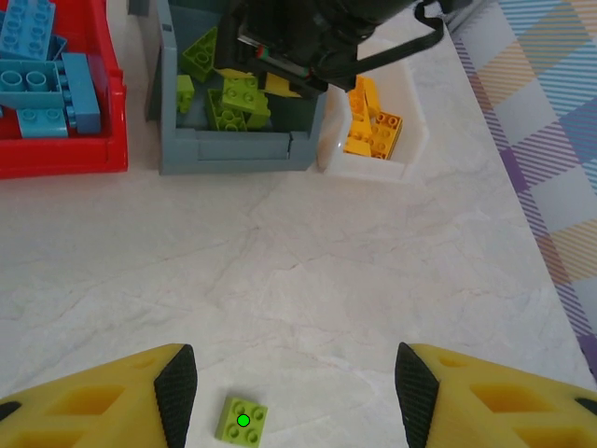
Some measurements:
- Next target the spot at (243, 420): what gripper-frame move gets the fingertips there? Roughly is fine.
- 4 centimeters left, 19 centimeters down and 12 centimeters forward in the gripper frame.
